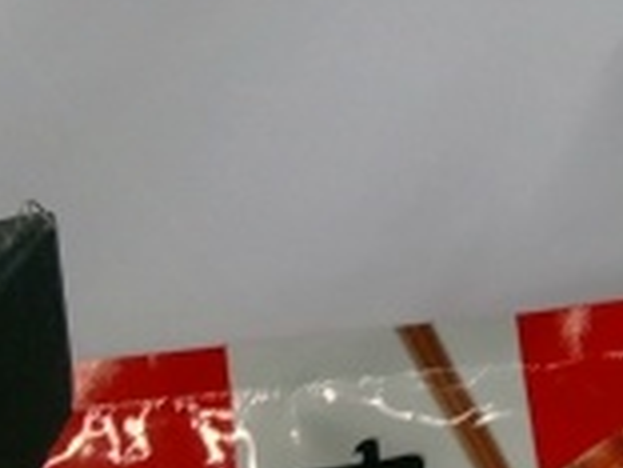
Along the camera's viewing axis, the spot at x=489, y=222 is 19.2 centimeters out.
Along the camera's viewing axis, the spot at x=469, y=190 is 19.5 centimeters out.
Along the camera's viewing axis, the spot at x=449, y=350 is 16.9 centimeters out.
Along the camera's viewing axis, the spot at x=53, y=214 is 20.7 centimeters out.
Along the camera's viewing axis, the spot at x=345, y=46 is 21.3 centimeters out.
